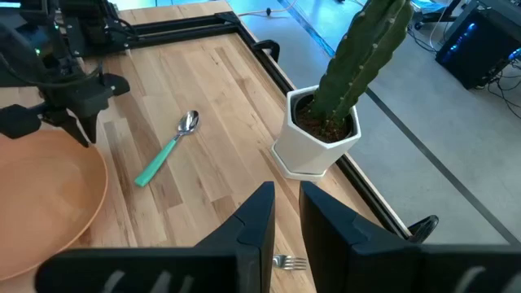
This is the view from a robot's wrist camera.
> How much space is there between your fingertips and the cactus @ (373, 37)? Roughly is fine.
Approximately 27 cm.
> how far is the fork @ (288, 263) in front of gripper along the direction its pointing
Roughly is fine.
Approximately 25 cm.
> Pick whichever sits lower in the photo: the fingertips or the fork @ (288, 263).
The fork @ (288, 263).
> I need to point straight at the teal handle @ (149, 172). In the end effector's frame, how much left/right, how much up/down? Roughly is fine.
22 cm to the left and 16 cm down.
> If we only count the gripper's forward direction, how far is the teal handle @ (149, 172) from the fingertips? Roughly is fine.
Approximately 34 cm.
